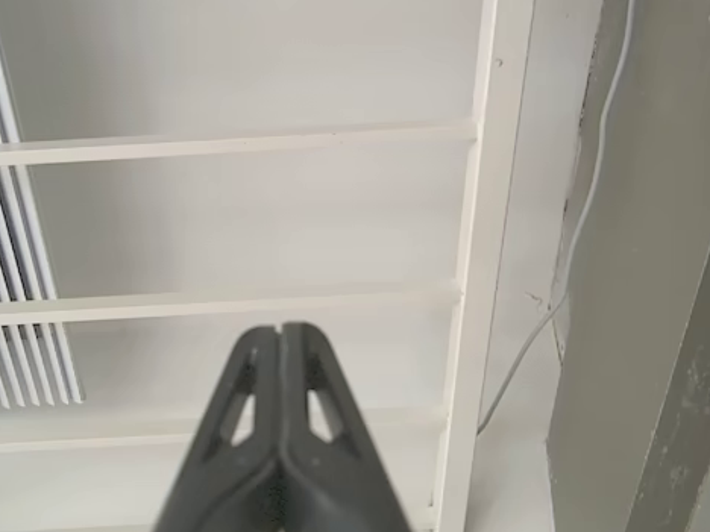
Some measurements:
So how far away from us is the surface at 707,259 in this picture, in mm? around 745 mm
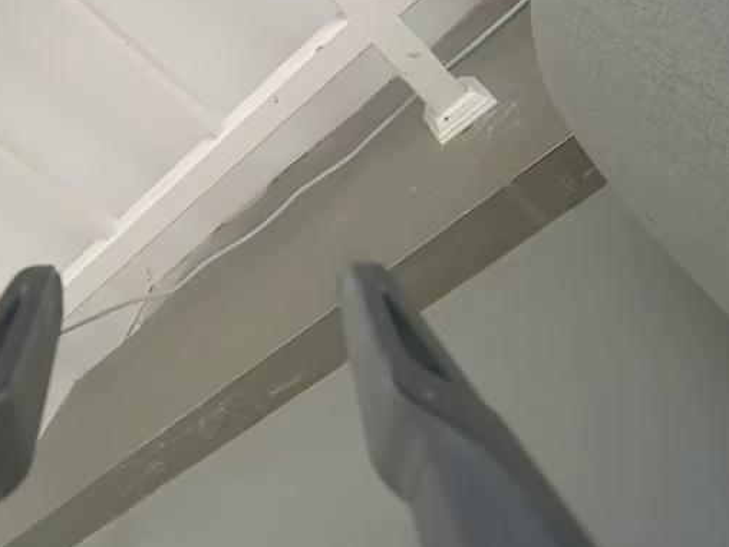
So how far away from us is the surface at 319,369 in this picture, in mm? around 843 mm
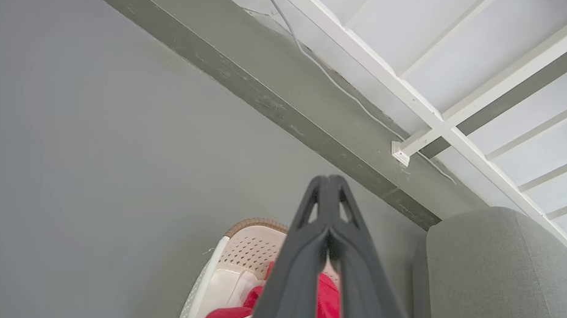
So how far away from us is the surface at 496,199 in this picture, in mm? around 1167 mm
